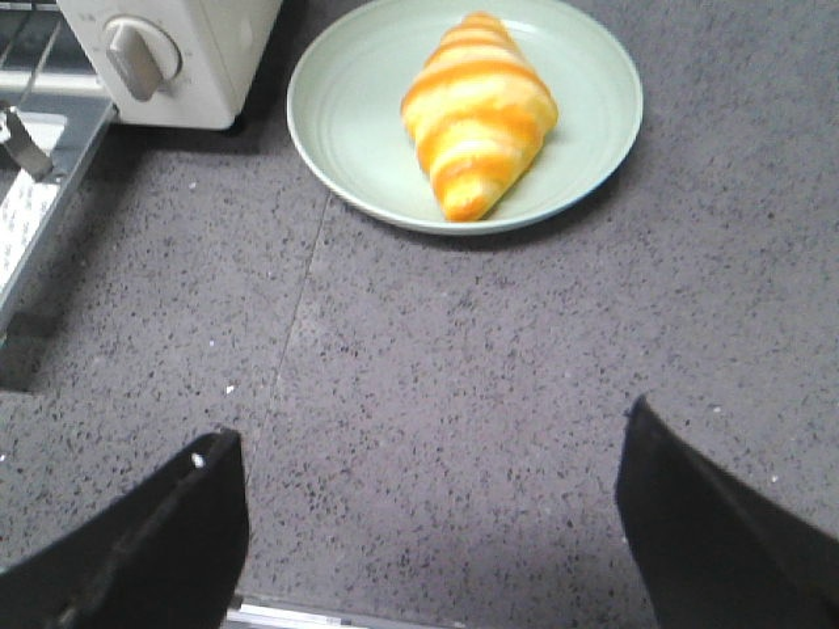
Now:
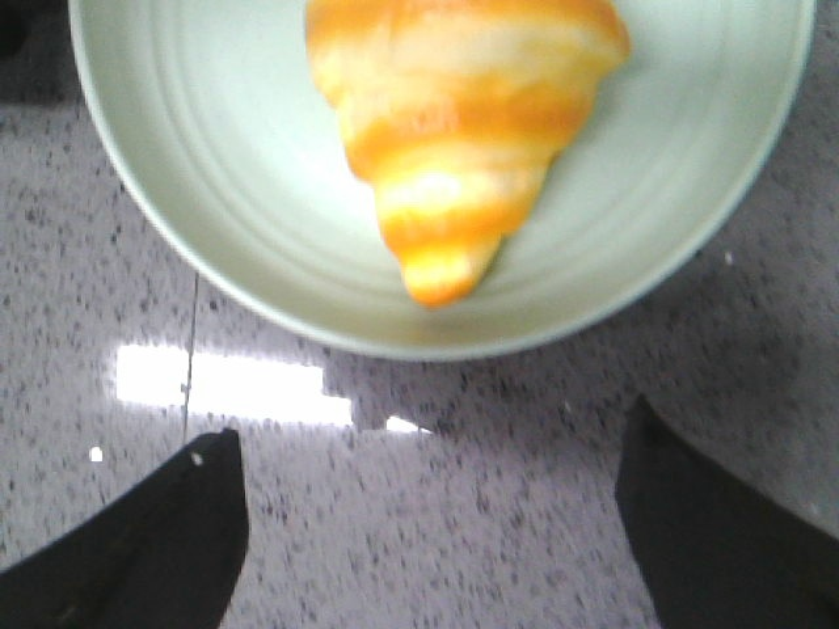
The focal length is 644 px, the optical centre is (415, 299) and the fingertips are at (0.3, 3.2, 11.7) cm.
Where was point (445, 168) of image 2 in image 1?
[470, 138]
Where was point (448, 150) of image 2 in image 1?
[472, 130]
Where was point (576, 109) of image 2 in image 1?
[534, 128]
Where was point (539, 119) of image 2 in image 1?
[516, 124]
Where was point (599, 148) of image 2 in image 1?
[550, 172]
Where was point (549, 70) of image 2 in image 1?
[521, 99]
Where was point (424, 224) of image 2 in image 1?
[459, 166]
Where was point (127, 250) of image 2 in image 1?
[280, 216]
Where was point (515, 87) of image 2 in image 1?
[505, 104]
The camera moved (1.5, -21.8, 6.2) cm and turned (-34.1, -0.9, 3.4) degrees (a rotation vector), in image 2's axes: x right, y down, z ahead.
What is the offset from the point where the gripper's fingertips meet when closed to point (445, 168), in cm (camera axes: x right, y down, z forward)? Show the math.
Match in image 1: (470, 138)
Lens distortion: small
With the camera's turn undone = (470, 138) rotated by (34.1, 0.9, -3.4) degrees = (479, -426)
Parallax in y = -426 - 168 = -594 px
Pixels from centre = -426 - 299 = -725 px
Depth = (focal length × move down - pixels from centre × move ahead) / parallax = (644 × (-21.8) - (-725) × 6.2) / (-594) = (-14039.2 - (-4495)) / (-594) = -9544.2 / (-594) = 16.1 cm
Right of the camera = (x - centre x) × depth / focal length = (445 - 415) × 16.1 / 644 = 0.8 cm
Down from the camera = (y - centre y) × depth / focal length = (168 - 299) × 16.1 / 644 = -3.3 cm
Offset = (right, down, depth) - fingertips = (0.8, -3.3, 16.1) - (0.3, 3.2, 11.7) = (0.5, -6.5, 4.4) cm
If I closed now, would that point be between the fingertips? no
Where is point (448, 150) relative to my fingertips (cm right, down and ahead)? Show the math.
Match in image 1: (472, 130)
Lens distortion: small
With the camera's turn undone = (472, 130) rotated by (34.1, 0.9, -3.4) degrees = (482, -444)
Parallax in y = -444 - 150 = -594 px
Pixels from centre = -444 - 299 = -743 px
Depth = (focal length × move down - pixels from centre × move ahead) / parallax = (644 × (-21.8) - (-743) × 6.2) / (-594) = (-14039.2 - (-4606.6)) / (-594) = -9432.6 / (-594) = 15.9 cm
Right of the camera = (x - centre x) × depth / focal length = (448 - 415) × 15.9 / 644 = 0.8 cm
Down from the camera = (y - centre y) × depth / focal length = (150 - 299) × 15.9 / 644 = -3.7 cm
Offset = (right, down, depth) - fingertips = (0.8, -3.7, 15.9) - (0.3, 3.2, 11.7) = (0.5, -6.9, 4.2) cm
If I closed now, would that point be between the fingertips? no
